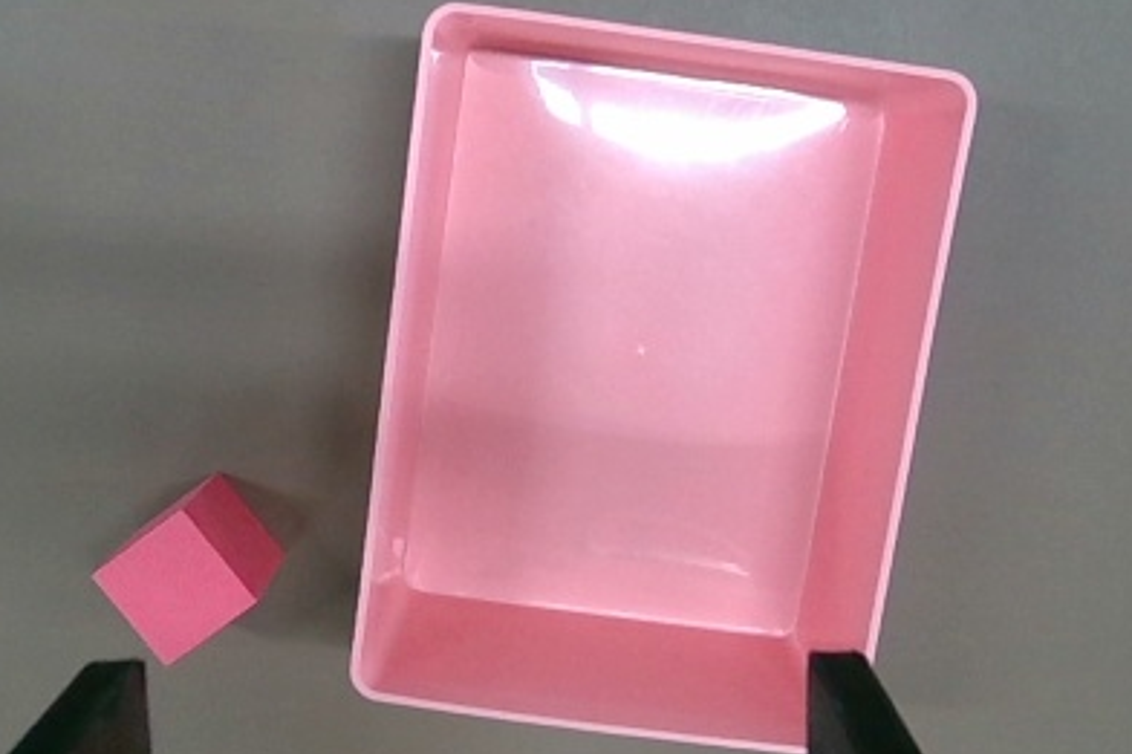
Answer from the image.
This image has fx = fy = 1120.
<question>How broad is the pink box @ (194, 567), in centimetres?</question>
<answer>7.9 centimetres</answer>
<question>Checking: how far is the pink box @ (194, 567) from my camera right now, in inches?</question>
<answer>21.8 inches</answer>
